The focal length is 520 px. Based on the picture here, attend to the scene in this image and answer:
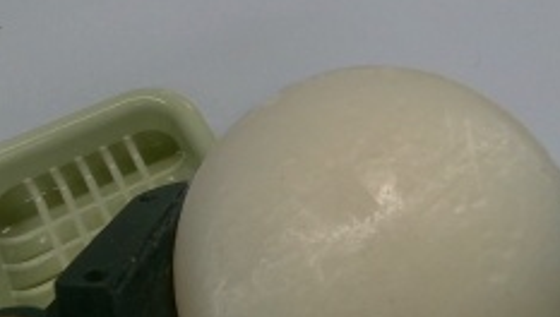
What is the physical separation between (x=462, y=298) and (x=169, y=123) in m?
0.137

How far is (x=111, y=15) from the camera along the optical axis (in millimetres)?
245

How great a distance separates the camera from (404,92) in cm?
7.8

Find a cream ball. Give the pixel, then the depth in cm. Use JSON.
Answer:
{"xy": [383, 267], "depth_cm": 6.7}

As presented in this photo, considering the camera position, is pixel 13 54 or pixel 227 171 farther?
pixel 13 54

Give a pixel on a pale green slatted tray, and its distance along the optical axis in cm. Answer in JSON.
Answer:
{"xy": [75, 205], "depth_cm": 18.1}

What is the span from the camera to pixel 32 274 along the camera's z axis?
167 millimetres

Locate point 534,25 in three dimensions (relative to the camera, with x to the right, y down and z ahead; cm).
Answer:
(12.3, -6.4, 24.6)

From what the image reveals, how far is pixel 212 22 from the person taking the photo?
24.4cm

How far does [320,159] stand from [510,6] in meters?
0.222

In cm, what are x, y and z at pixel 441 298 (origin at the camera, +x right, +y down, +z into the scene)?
(2.1, 1.8, 6.5)

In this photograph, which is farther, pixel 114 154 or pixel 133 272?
pixel 114 154

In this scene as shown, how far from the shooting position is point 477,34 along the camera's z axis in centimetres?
24.2

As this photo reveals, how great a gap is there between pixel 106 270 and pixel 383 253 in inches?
1.44

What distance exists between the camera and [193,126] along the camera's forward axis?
0.584 feet

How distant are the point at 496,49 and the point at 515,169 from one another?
18.6 centimetres

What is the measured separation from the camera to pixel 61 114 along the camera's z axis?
218mm

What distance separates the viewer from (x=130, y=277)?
0.070 metres

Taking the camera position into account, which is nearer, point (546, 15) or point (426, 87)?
point (426, 87)
